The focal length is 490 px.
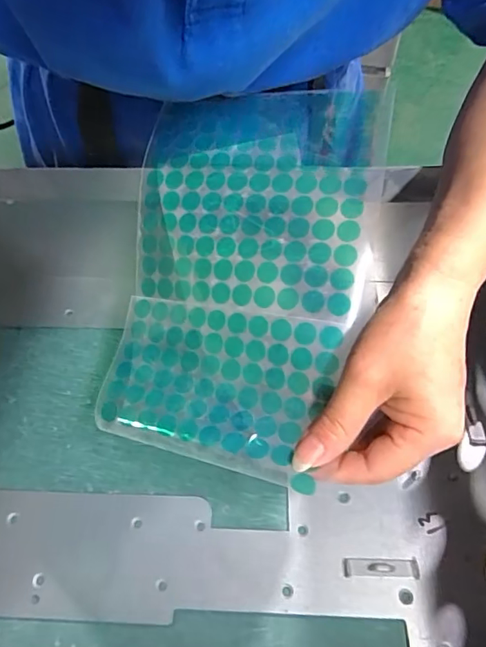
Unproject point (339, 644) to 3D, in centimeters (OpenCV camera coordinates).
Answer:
(5.3, 17.8, 27.5)

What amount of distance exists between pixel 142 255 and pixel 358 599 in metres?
0.238

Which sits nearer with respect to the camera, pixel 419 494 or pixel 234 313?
pixel 234 313

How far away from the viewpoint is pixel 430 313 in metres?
0.221

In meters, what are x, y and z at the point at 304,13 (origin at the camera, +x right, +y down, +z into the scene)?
(0.029, -0.147, 0.234)

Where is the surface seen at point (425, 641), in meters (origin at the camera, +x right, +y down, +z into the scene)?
(0.101, 0.176, 0.276)

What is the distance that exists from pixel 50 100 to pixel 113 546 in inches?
13.05

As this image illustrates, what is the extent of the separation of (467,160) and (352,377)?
12.9 cm

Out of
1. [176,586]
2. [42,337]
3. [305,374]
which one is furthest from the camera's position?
[42,337]

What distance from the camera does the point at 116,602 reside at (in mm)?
285

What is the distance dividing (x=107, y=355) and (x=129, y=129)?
17.8cm

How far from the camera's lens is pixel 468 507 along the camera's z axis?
31.6 centimetres

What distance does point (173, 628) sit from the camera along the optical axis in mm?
277

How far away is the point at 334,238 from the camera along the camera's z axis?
25.6 centimetres

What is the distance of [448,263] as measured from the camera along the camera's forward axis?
23.0 centimetres

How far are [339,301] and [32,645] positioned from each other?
10.09 inches

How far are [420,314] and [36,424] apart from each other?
272 mm

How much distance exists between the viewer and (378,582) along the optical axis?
0.291 meters

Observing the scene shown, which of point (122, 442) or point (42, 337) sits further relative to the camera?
point (42, 337)

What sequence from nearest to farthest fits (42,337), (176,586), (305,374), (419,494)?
(305,374), (176,586), (419,494), (42,337)

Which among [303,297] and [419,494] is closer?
[303,297]

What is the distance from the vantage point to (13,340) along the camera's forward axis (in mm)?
389

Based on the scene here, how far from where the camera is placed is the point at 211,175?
0.931 feet
